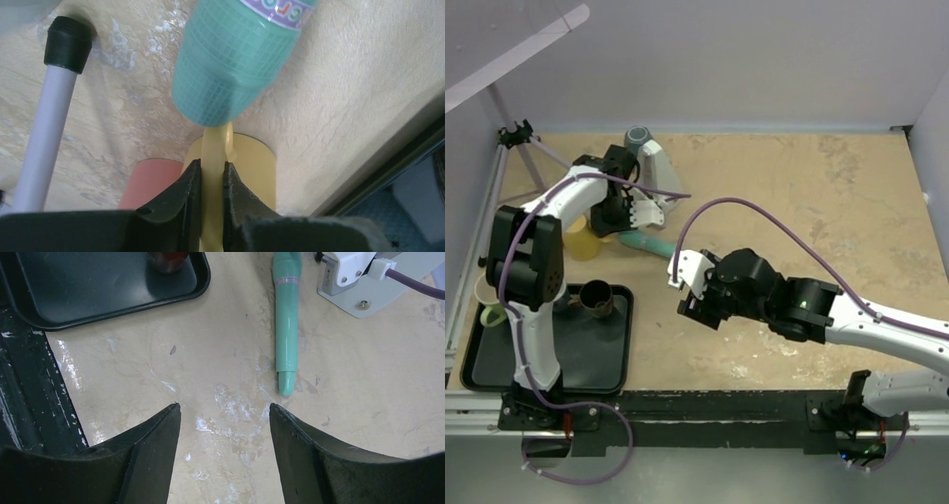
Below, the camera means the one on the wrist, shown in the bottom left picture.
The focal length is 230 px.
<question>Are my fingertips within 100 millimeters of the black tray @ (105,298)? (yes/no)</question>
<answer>no</answer>
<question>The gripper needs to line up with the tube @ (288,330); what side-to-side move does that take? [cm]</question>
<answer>9.3 centimeters to the right</answer>
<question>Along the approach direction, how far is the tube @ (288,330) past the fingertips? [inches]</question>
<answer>about 8.0 inches</answer>
